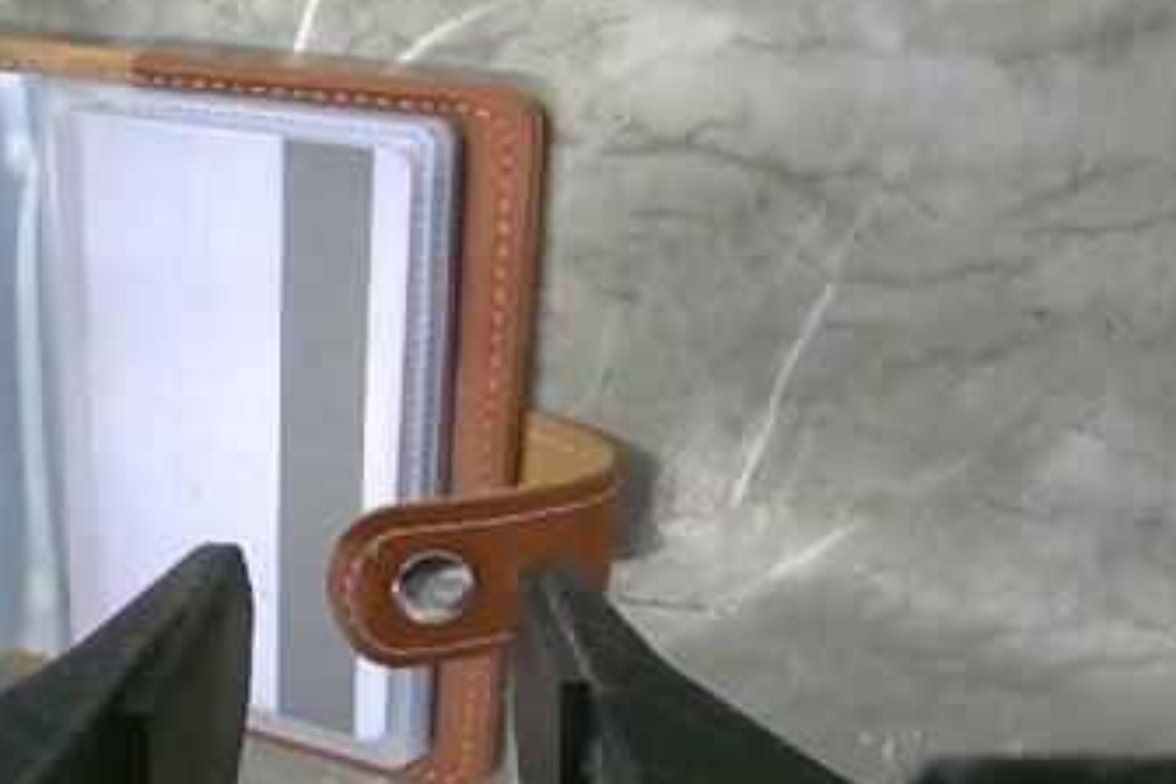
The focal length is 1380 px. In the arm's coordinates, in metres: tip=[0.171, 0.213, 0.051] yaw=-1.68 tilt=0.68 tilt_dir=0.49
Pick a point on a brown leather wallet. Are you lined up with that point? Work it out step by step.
Brown leather wallet: at (519, 509)
Where the gripper would land if lowered vertically: (460, 516)
Error right in the picture ~ 0.005 m
Error up in the picture ~ 0.000 m
Picture right, in the arm's axes = (cos(yaw), sin(yaw)) = (cos(-1.68), sin(-1.68)) = (-0.109, -0.994)
Picture up, in the arm's axes = (-sin(yaw), cos(yaw)) = (0.994, -0.109)
Move = error right * picture right + error up * picture up = 0.005 * (-0.109, -0.994) + 0.000 * (0.994, -0.109) = (-0.001, -0.005) m
Goal = tip + move = (0.171, 0.213) + (-0.001, -0.005) = (0.170, 0.208) m
Length of the move = sqrt((-0.001)**2 + (-0.005)**2) = 0.005 m
Lined up (within 0.02 m)? 0.005 < 0.02, so yes
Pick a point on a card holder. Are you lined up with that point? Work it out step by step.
Card holder: at (29, 316)
Where the gripper would land if lowered vertically: (460, 516)
Error right in the picture ~ -0.078 m
Error up in the picture ~ 0.011 m
Picture right, in the arm's axes = (cos(yaw), sin(yaw)) = (cos(-1.68), sin(-1.68)) = (-0.109, -0.994)
Picture up, in the arm's axes = (-sin(yaw), cos(yaw)) = (0.994, -0.109)
Move = error right * picture right + error up * picture up = -0.078 * (-0.109, -0.994) + 0.011 * (0.994, -0.109) = (0.019, 0.076) m
Goal = tip + move = (0.171, 0.213) + (0.019, 0.076) = (0.190, 0.289) m
Length of the move = sqrt(0.019**2 + 0.076**2) = 0.078 m
Lined up (within 0.02 m)? 0.078 >= 0.02, so no
